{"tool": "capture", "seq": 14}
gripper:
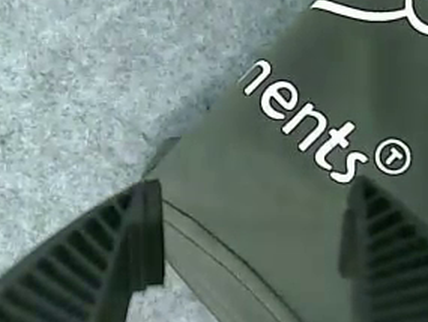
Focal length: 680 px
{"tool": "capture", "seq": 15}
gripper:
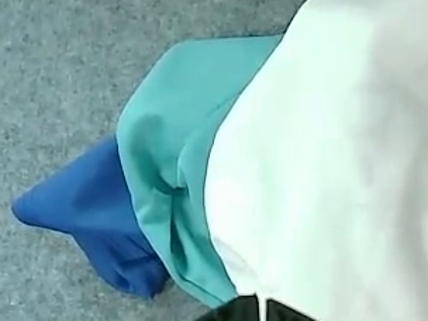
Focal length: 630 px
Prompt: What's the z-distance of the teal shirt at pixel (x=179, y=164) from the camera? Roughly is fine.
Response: Approximately 287 mm

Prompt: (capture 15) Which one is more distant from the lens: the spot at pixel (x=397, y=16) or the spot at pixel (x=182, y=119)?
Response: The spot at pixel (x=182, y=119)

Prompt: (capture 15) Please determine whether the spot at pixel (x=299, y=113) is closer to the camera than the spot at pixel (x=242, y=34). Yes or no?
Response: Yes

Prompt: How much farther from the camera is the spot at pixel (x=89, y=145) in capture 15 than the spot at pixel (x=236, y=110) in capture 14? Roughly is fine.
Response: 142 mm

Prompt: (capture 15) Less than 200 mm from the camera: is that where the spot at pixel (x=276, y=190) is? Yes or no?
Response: No

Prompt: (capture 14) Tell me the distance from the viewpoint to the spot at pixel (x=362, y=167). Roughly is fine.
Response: Approximately 239 mm

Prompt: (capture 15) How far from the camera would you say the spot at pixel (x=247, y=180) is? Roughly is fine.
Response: Approximately 257 mm

